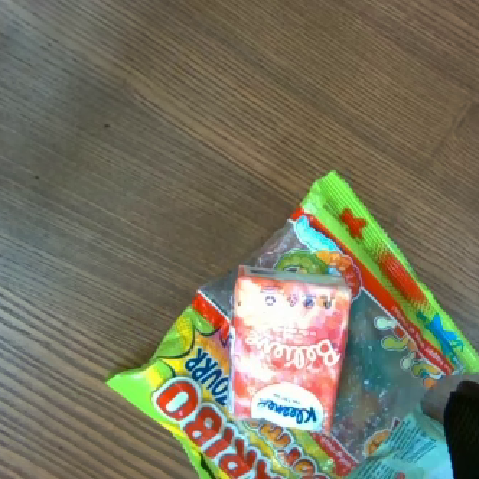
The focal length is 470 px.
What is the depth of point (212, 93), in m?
0.25
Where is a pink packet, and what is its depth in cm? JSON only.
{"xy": [290, 305], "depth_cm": 20.7}
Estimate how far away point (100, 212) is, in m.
0.25
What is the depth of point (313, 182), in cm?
25.7
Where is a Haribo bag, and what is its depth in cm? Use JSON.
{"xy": [261, 460], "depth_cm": 24.9}
